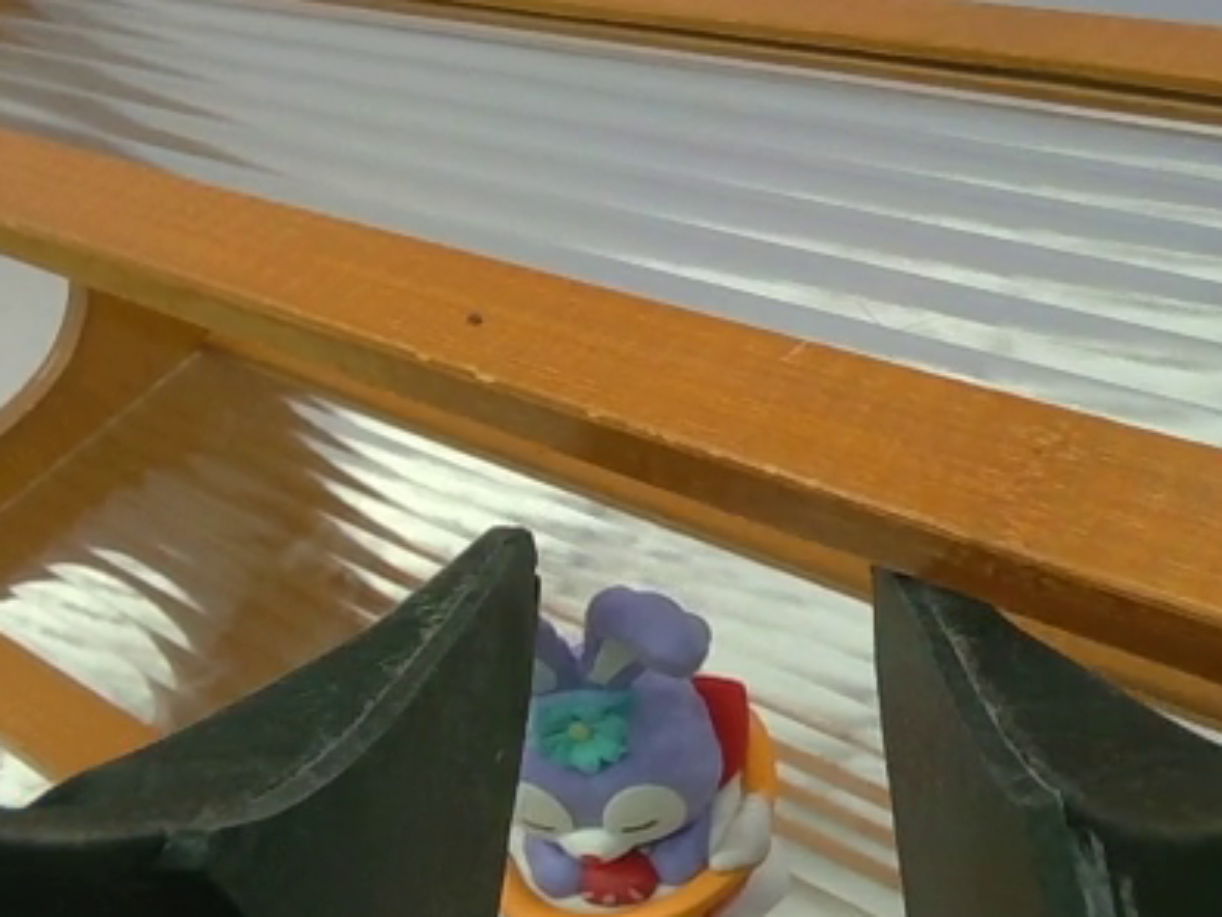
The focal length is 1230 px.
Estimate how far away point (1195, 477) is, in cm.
11.0
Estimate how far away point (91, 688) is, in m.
0.300
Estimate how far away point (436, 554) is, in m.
0.322
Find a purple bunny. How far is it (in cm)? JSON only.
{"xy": [623, 756], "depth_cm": 18.4}
